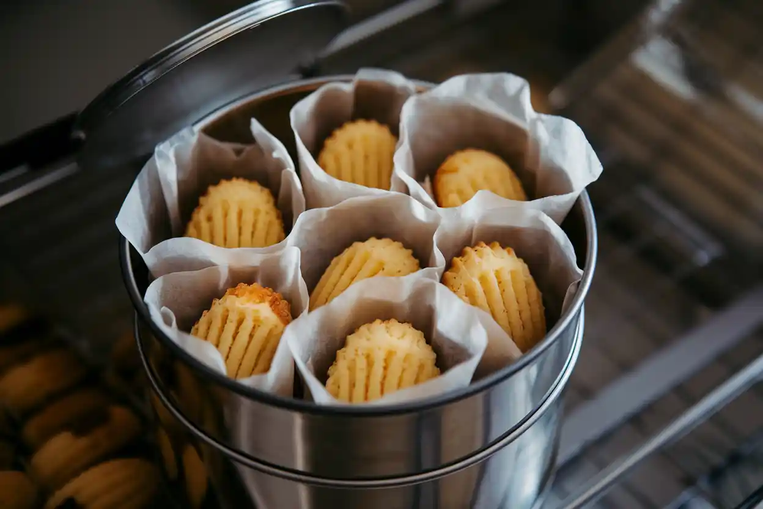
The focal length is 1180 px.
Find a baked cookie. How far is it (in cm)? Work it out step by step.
Pixel: (362, 267)
Edges: (310, 296), (409, 249)
Apparent span = √((409 − 310)² + (296 − 249)²) = 110 px
Physical span ≈ 4.5 cm
Depth = focal length × physical span / apparent span = 1180 × 4.5 / 110 = 48.3 cm
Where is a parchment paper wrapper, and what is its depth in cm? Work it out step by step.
Pixel: (499, 134)
Edges: (401, 117), (600, 168)
Apparent span = √((600 − 401)² + (168 − 117)²) = 205 px
Physical span ≈ 8.9 cm
Depth = focal length × physical span / apparent span = 1180 × 8.9 / 205 = 51.2 cm
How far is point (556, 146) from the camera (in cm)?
49.5
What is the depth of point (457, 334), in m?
0.442
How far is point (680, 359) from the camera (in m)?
0.588
